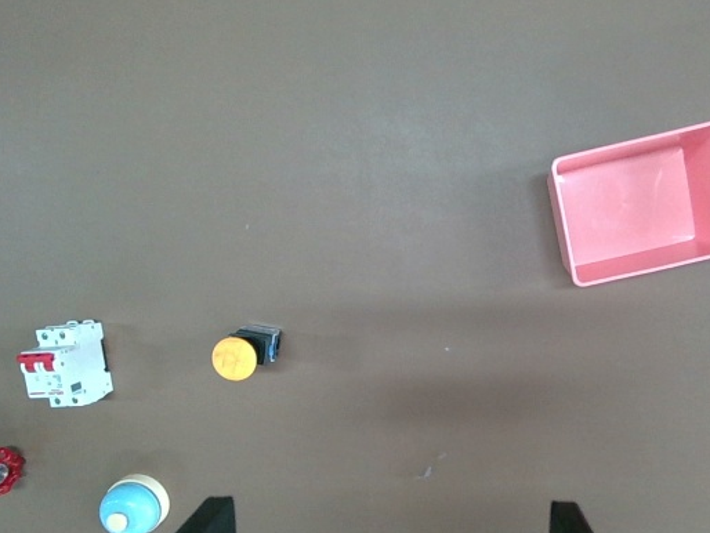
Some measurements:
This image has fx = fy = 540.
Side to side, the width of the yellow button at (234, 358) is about 3.7 cm.
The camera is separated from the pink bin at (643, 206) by 50.6 cm.
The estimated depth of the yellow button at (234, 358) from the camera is 46.4 cm.
